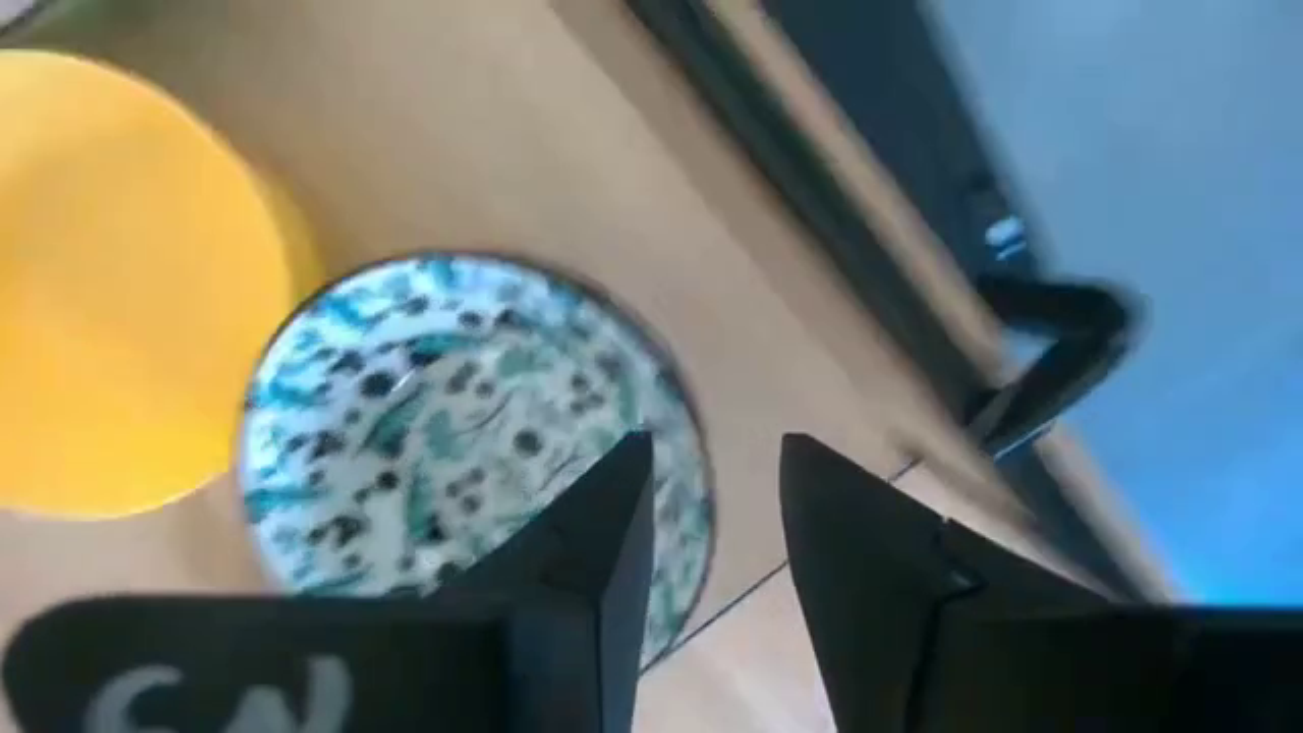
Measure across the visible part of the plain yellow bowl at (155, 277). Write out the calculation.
Real span ≈ 13.0 cm
Opposite edges: (159, 92), (159, 503)
Span in the image = 503 − 92 = 411 px
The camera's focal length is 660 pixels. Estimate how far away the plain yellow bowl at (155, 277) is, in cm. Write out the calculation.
Depth = focal length × real span ÷ span in the image = 660 × 13.0 ÷ 411 = 20.9 cm
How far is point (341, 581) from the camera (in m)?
0.20
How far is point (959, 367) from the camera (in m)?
0.25
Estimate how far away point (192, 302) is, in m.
0.21
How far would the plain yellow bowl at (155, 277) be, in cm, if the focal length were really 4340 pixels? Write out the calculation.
Depth = focal length × real span ÷ span in the image = 4340 × 13.0 ÷ 411 = 137.3 cm
